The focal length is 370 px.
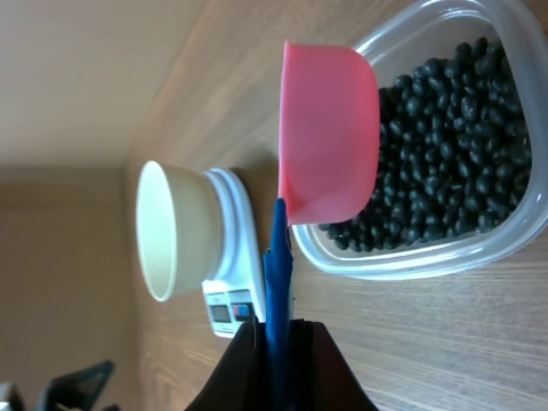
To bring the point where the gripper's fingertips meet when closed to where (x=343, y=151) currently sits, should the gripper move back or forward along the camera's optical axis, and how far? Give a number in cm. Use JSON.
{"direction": "forward", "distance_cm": 3.2}

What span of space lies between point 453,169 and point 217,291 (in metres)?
0.375

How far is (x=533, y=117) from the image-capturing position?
0.125 metres

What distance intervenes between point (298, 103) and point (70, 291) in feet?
3.738

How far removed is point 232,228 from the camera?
426 millimetres

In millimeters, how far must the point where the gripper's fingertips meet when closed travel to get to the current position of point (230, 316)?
404

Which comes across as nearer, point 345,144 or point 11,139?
point 345,144

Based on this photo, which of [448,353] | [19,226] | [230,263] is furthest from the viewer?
[19,226]

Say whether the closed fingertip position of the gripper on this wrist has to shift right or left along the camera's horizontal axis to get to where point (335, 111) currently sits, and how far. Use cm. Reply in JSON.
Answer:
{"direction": "right", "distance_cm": 1.8}

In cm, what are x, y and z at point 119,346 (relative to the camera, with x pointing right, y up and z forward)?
(-45.4, -41.5, 109.9)

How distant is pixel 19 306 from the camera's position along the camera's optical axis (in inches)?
39.48

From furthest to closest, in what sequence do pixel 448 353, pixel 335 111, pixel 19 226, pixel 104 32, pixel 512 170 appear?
pixel 19 226, pixel 104 32, pixel 448 353, pixel 512 170, pixel 335 111

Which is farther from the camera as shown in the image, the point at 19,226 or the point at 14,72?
the point at 19,226

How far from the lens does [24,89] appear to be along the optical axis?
2.286 feet

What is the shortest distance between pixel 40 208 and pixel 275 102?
3.102ft

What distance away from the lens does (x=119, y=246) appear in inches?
45.32

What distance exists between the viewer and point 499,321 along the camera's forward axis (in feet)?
0.678

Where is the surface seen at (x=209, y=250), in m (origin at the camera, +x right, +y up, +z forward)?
(-0.071, -0.050, 0.413)

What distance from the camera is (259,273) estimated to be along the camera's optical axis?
0.420 m

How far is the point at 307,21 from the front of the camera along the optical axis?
0.342 m

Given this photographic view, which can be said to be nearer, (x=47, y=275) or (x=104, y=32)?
(x=104, y=32)

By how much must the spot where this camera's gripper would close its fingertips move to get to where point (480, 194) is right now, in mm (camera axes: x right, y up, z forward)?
(98, 40, 82)

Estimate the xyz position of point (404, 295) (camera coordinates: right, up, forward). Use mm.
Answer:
(95, -65, 264)

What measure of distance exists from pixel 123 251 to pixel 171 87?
2.118 ft

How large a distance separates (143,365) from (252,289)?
807 millimetres

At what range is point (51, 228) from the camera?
3.501 feet

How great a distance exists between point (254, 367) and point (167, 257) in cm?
46.8
